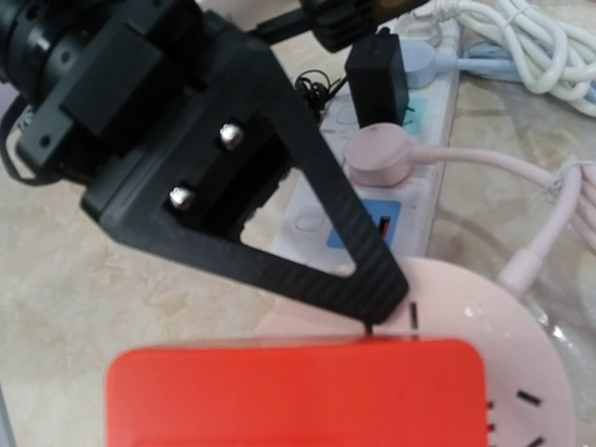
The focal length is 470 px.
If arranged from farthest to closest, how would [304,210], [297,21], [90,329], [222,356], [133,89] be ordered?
[90,329] > [304,210] > [297,21] > [133,89] > [222,356]

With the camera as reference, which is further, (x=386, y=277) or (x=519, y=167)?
(x=519, y=167)

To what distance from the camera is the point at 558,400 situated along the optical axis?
4.42 inches

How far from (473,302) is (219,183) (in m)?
0.077

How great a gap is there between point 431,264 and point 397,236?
109 mm

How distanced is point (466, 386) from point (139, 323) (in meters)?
0.264

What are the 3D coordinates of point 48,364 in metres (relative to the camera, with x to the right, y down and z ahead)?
(-0.169, 0.097, 0.299)

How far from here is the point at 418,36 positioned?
0.312 metres

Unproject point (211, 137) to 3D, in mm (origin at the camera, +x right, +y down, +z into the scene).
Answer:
(-21, -22, 119)

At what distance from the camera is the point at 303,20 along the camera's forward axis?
0.504ft

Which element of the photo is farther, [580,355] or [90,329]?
[90,329]

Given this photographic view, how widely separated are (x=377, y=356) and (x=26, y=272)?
1.246ft

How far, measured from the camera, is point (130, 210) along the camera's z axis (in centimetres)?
11.8

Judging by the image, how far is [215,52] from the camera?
0.121 m

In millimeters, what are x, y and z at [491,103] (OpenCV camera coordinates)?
(138, -84, 312)

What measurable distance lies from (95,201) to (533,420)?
5.13 inches

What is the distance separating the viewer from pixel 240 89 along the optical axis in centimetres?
11.9

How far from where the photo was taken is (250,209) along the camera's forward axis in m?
0.174

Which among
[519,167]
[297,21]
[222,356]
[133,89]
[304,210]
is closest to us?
[222,356]

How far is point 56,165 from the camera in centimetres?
11.3

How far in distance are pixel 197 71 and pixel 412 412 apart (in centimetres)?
9.7

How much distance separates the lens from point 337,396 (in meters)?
0.066

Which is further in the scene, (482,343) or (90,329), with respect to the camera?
(90,329)
